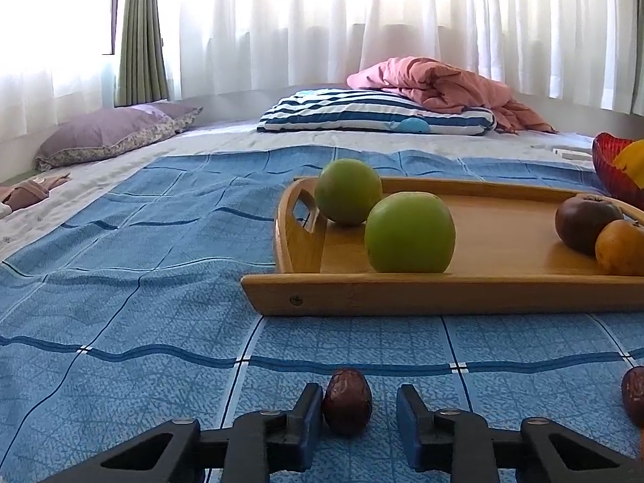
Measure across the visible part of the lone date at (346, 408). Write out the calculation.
Real span: about 2.8 cm
Opposite edges: (341, 436), (354, 369)
Span in pixels = sqrt((354 - 341)^2 + (436 - 369)^2) = 68 px
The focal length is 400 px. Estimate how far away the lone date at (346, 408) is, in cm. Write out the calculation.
Depth = focal length * real span / span in pixels = 400 * 2.8 / 68 = 16.5 cm
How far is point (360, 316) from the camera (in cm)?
23.7
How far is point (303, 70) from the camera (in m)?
1.46
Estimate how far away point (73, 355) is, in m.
0.19
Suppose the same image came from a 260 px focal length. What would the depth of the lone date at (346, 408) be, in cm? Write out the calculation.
Depth = focal length * real span / span in pixels = 260 * 2.8 / 68 = 10.7 cm
